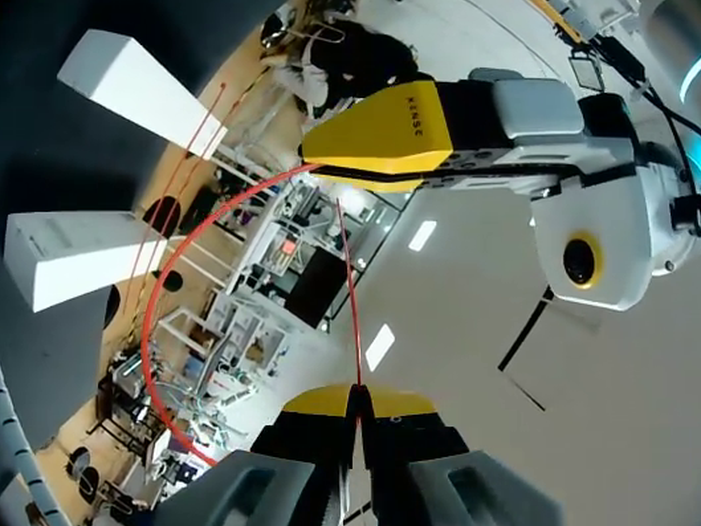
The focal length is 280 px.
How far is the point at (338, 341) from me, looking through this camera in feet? 16.9 ft
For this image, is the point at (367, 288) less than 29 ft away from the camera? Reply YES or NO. YES
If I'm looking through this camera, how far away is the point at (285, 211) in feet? 6.1 ft
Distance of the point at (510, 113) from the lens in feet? 0.2 ft
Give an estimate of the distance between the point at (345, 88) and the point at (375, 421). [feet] 6.1 ft
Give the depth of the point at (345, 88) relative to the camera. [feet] 5.0 ft
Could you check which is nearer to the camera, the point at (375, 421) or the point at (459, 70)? the point at (375, 421)
